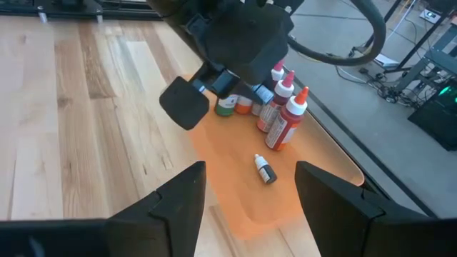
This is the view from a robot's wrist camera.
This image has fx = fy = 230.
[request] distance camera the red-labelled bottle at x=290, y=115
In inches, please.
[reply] 13.3 in.
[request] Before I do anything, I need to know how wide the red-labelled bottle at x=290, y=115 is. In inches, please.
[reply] 1.2 in.
